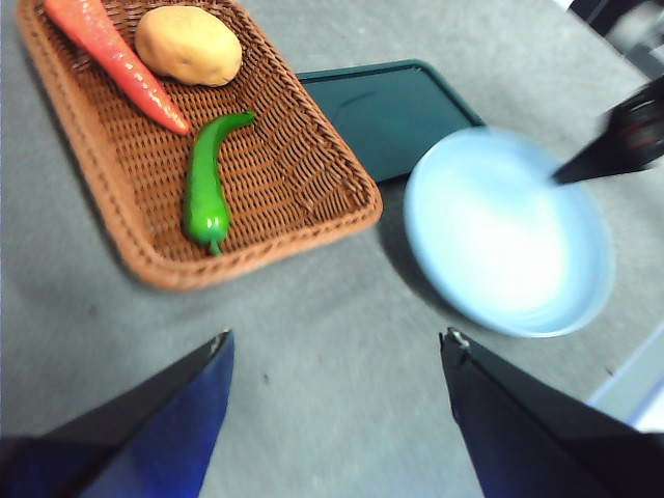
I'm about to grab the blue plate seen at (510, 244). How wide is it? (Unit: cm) 19.7
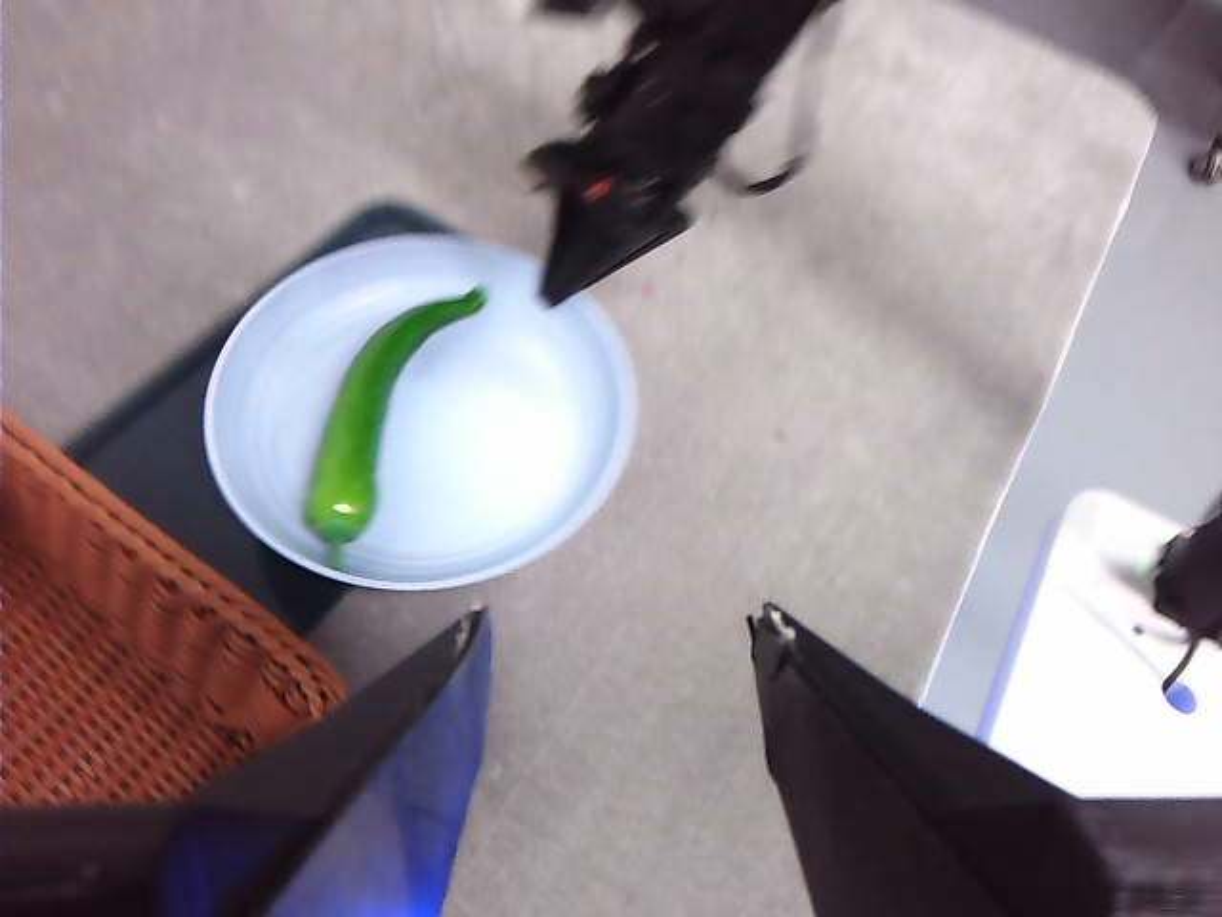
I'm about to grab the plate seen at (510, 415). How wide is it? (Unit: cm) 21.7
